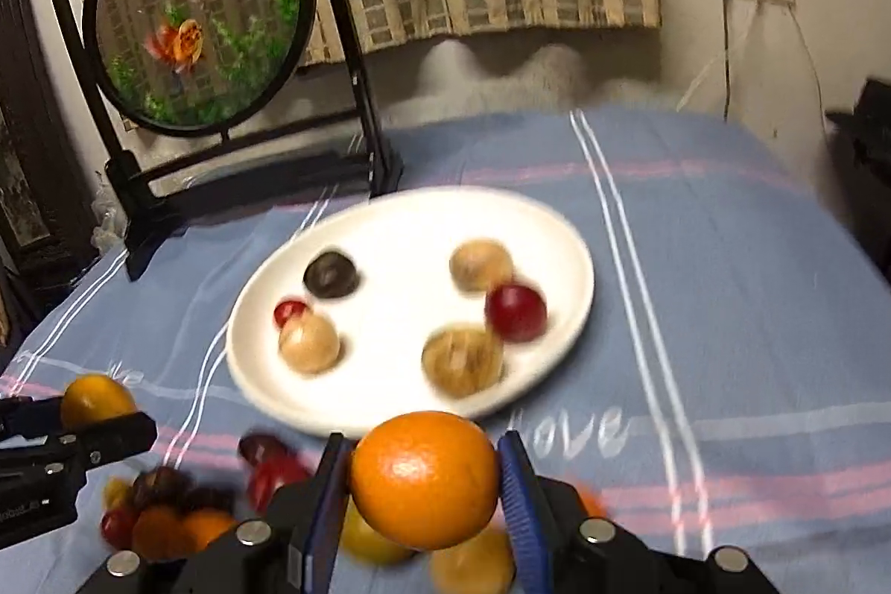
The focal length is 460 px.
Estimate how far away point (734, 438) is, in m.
0.190
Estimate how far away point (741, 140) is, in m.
0.425
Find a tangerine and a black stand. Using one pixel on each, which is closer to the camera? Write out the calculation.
Tangerine: pixel (423, 469), depth ≈ 10.0 cm
Black stand: pixel (154, 217), depth ≈ 52.9 cm
Comparison: 10.0 < 52.9
Answer: tangerine
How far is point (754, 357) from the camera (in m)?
0.220
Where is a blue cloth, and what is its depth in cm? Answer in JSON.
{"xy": [750, 393], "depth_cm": 20.5}
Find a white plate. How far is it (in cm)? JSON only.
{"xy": [402, 238], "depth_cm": 38.8}
